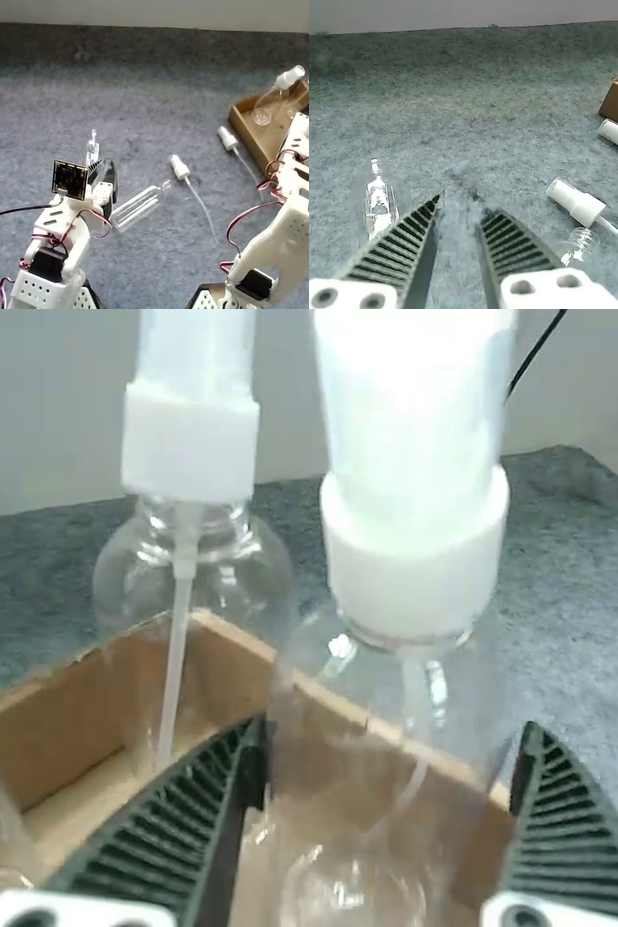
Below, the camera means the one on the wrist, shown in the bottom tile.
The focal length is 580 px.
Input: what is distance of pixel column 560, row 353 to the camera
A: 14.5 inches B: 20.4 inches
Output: A
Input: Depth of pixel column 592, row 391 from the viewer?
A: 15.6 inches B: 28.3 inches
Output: A
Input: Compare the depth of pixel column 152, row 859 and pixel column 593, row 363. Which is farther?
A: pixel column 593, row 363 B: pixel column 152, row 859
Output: A
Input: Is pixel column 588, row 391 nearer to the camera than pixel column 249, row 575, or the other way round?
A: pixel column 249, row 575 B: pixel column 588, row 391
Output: A
